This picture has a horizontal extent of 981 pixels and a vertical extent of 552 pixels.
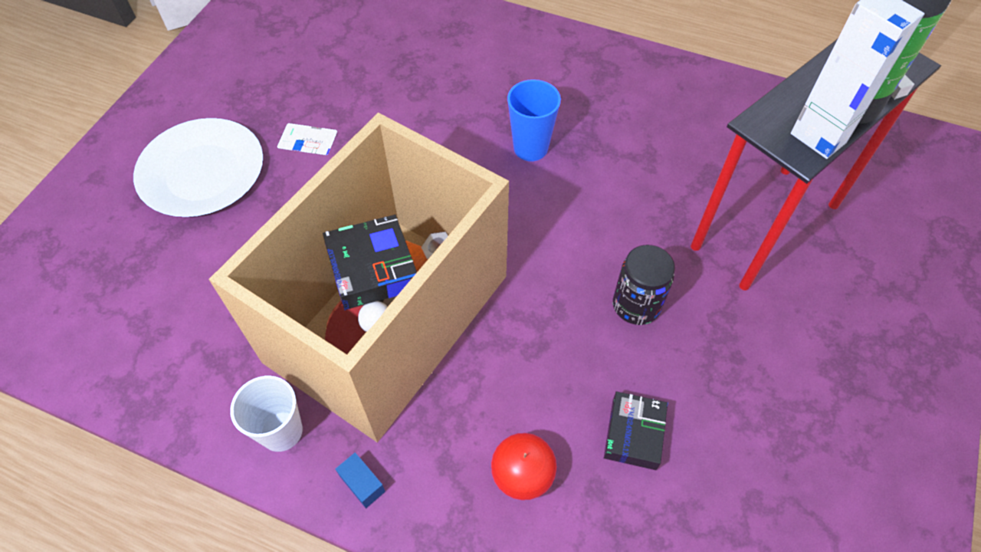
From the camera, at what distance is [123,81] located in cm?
213.3

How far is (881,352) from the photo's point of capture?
1.009m

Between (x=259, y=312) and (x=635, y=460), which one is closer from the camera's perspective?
(x=259, y=312)

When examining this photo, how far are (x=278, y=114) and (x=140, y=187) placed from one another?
250mm

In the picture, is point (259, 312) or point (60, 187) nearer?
point (259, 312)

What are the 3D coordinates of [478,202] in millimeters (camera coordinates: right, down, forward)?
(-14, -86, 869)

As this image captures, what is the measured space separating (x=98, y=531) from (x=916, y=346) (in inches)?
59.22

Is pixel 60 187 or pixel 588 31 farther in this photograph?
pixel 588 31

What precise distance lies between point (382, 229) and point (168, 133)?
51.1cm

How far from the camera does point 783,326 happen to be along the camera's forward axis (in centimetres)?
103.0

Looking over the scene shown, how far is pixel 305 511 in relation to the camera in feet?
2.951

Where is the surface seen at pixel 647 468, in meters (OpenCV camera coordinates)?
(0.197, 0.240, 0.923)

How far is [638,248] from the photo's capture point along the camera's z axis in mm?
968

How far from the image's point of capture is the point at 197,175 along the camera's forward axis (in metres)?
1.168

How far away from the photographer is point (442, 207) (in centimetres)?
100.1

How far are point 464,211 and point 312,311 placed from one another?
0.256m

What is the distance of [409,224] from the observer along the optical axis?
1.099 m
